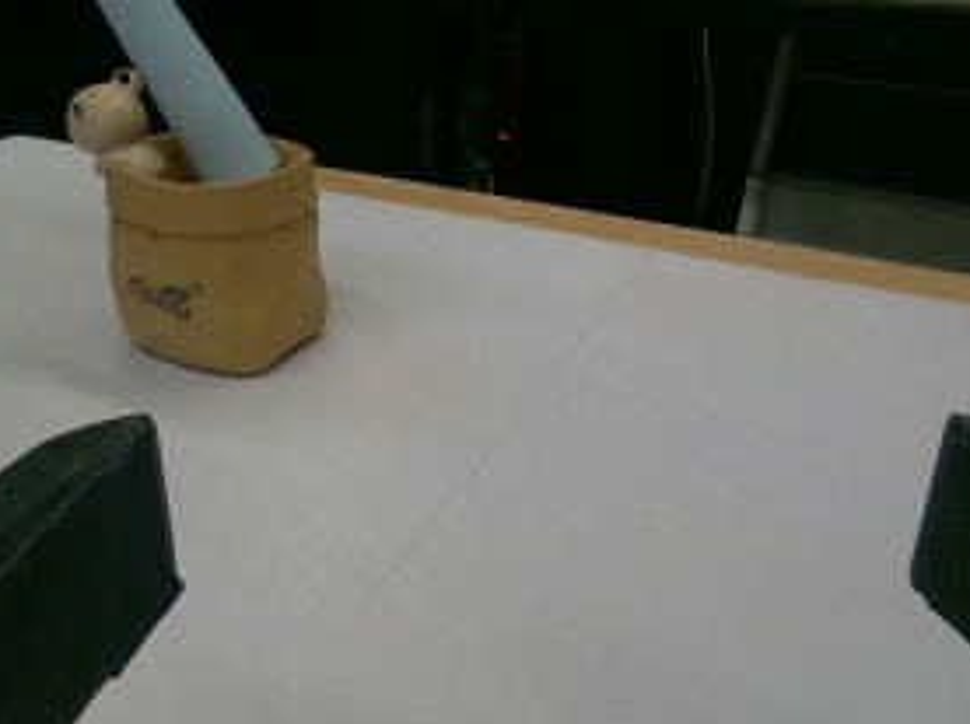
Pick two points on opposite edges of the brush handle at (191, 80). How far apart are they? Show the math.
Physical span: about 2.5 cm
Edge pixels: (154, 104), (214, 67)
Span in the image = sqrt((214 - 154)^2 + (104 - 67)^2) = 70 px
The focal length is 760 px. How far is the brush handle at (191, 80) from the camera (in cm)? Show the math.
Distance from the camera = focal length * physical span / span in the image = 760 * 2.5 / 70 = 27.1 cm
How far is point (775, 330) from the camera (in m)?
0.334
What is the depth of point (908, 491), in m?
0.242
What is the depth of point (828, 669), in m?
0.186
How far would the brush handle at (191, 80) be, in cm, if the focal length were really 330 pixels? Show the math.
Distance from the camera = focal length * physical span / span in the image = 330 * 2.5 / 70 = 11.8 cm
